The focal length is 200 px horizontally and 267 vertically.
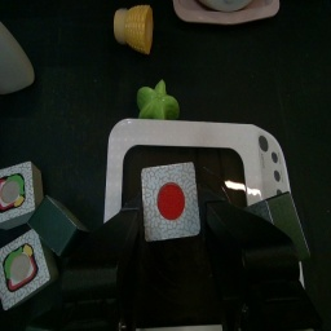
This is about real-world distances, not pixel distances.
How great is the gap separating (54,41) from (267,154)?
0.26 meters

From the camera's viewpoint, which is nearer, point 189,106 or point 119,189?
point 119,189

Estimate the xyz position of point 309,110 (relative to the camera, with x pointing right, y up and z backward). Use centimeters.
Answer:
(17.6, 5.2, -24.6)

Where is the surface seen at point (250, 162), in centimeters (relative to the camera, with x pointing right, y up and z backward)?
(7.9, 0.3, -19.0)

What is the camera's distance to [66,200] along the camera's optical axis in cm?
20.4

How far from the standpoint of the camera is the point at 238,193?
0.610ft

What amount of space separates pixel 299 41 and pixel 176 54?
0.17m

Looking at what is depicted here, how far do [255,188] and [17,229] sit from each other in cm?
22.7

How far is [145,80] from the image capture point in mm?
243

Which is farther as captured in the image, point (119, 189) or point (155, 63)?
point (155, 63)

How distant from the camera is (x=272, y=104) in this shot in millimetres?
245

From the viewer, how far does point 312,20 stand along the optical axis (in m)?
0.28

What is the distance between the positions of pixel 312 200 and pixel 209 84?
0.15m

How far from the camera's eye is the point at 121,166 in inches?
7.12

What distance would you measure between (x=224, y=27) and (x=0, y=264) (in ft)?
1.02

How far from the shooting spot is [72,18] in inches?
10.08

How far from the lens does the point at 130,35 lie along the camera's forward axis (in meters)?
0.23

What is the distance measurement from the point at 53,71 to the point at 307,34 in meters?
0.33

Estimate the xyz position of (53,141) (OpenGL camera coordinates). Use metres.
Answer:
(-0.121, 0.021, -0.217)

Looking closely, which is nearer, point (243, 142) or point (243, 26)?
point (243, 142)

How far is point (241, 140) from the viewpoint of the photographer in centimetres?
19.5
